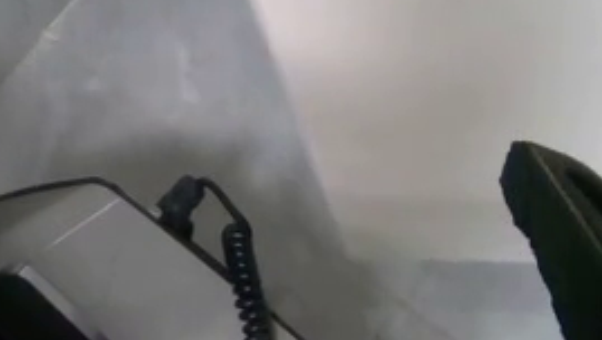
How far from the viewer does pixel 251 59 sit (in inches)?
32.29

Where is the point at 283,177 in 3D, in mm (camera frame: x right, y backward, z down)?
(-21, -762, 8)

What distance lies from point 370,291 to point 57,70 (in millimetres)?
471

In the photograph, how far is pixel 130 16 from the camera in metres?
0.877

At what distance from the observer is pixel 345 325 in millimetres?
700

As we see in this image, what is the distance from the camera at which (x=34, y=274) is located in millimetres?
606

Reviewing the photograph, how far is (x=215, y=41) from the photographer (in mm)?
839

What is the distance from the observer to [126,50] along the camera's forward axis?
0.864 meters

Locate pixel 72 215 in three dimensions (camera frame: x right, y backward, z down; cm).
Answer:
(-20.6, -63.8, 4.2)

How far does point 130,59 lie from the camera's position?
0.859 m

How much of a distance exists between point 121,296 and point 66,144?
307 mm

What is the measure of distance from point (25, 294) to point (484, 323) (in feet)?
1.310

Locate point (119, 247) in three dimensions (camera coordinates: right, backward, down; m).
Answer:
(-0.155, -0.609, 0.066)

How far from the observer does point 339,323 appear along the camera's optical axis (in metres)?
0.702

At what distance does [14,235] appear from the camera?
0.634 m
